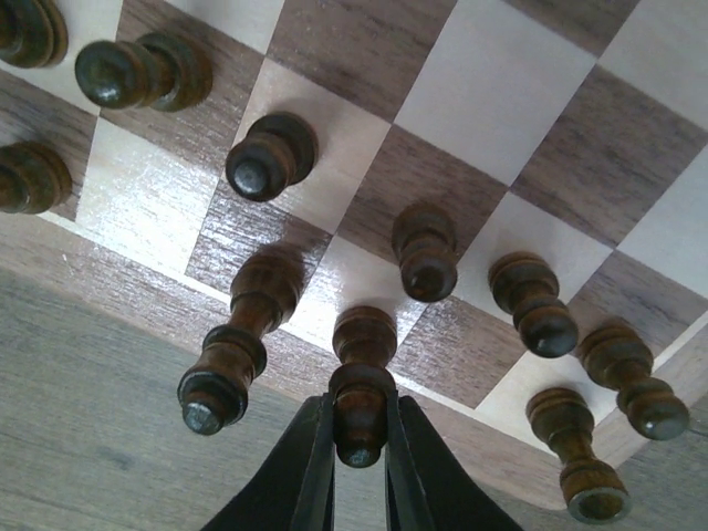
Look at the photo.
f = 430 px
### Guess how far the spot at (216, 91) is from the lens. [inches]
3.7

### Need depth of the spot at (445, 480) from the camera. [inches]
2.3

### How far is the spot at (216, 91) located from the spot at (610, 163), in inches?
3.5

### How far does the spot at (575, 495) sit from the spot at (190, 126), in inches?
4.8

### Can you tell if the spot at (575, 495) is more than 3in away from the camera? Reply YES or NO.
YES

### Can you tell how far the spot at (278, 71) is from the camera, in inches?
3.6

